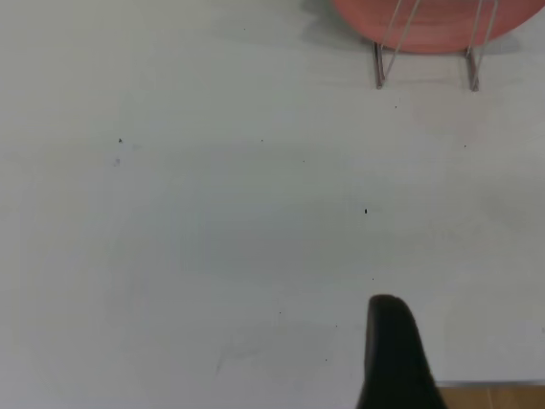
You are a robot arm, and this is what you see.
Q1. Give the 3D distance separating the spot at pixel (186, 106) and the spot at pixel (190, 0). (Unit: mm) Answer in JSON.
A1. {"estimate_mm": 127}

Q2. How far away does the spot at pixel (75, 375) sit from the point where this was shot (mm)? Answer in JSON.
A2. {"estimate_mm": 436}

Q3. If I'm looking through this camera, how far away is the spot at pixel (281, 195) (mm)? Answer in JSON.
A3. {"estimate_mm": 496}

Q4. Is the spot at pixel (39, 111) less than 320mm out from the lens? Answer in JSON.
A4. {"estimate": false}

